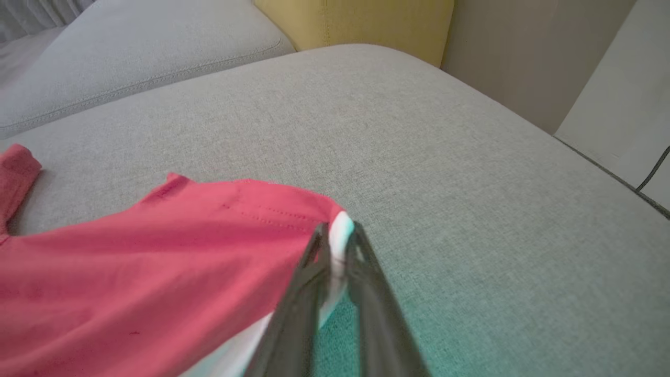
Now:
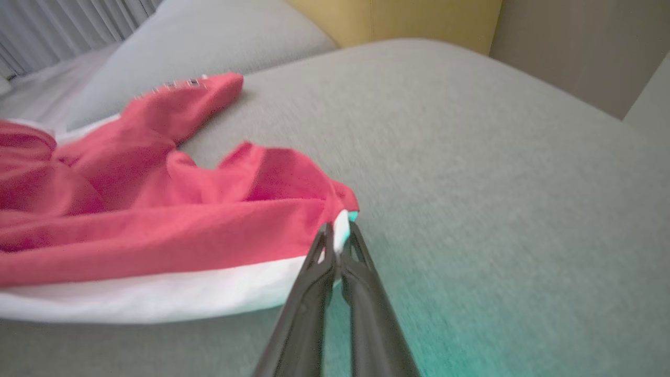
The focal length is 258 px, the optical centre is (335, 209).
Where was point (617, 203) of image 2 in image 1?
[538, 225]
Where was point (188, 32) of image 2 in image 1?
[132, 25]
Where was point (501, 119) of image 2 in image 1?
[441, 138]
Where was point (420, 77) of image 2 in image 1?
[368, 91]
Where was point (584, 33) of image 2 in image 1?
[527, 45]
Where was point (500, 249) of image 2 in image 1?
[430, 276]
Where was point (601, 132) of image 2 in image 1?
[530, 151]
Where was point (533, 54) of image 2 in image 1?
[481, 62]
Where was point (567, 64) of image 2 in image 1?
[512, 73]
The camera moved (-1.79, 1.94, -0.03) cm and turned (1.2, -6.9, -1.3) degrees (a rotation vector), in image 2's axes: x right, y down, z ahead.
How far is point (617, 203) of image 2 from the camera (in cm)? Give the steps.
Match in image 1: (538, 225)
Lens distortion: too large to triangulate
Estimated depth ≈ 13.9 cm
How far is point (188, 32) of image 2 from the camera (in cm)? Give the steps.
Match in image 1: (132, 25)
Lens distortion: too large to triangulate
Estimated depth ≈ 56.5 cm
